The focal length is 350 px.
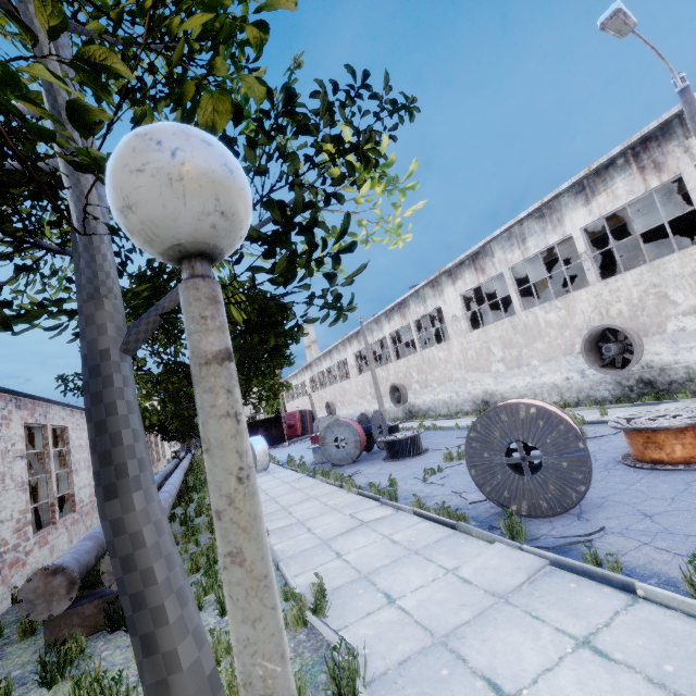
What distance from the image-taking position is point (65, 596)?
536 cm

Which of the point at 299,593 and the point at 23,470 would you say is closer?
the point at 299,593

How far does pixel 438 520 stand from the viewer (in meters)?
6.97

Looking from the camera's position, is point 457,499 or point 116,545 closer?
point 116,545

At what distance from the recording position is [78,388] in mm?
10461

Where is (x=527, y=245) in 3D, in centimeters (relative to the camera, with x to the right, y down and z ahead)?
(939, -536, 1816)

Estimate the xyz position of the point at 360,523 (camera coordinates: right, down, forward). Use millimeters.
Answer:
(284, 3986, 7898)

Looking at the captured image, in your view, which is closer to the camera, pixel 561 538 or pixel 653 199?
pixel 561 538

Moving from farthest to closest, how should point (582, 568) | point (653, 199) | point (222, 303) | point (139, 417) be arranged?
point (653, 199) > point (582, 568) > point (139, 417) > point (222, 303)

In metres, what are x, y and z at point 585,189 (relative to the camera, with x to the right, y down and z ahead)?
(10.46, -6.96, 15.31)

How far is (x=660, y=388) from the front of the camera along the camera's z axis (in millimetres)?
13891

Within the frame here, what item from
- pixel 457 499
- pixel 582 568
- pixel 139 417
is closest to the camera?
pixel 139 417

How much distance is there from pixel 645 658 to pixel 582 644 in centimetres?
48

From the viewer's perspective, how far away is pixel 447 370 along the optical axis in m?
25.2

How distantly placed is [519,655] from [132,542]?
3.76 meters

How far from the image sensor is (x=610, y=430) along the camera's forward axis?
11102 millimetres

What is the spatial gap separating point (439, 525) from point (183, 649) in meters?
5.96

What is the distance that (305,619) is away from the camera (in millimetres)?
4613

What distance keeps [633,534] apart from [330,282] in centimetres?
574

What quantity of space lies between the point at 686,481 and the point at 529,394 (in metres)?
13.6

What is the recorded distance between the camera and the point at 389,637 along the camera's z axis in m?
4.08

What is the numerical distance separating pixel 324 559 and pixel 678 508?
5941 millimetres

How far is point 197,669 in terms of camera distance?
1.98 meters
